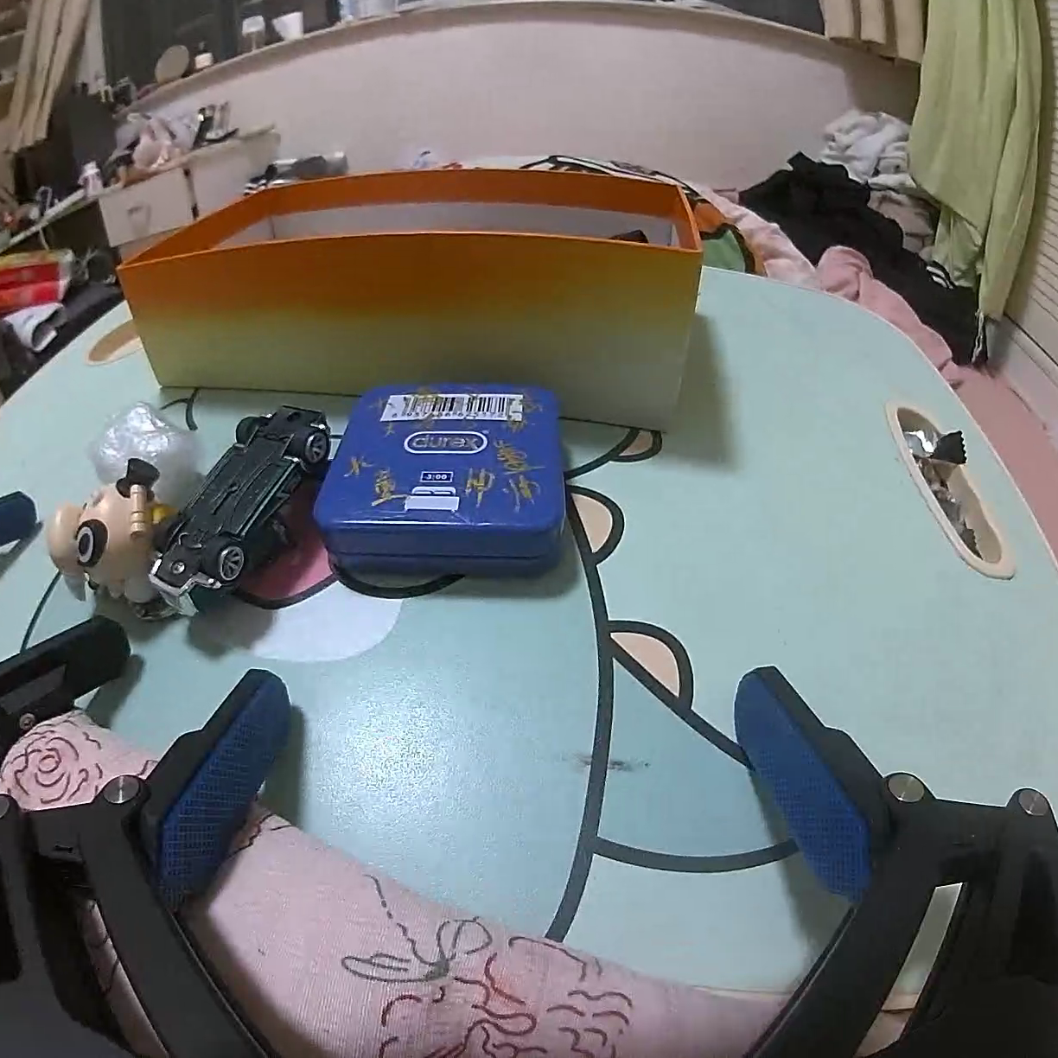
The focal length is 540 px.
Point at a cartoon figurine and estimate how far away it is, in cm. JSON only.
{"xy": [100, 544], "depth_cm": 11.1}
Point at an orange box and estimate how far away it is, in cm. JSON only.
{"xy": [446, 275], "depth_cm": 16.1}
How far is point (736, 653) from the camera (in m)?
0.12
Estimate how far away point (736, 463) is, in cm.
17.4
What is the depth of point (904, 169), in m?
0.77
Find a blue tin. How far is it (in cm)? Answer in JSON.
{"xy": [446, 478], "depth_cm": 13.1}
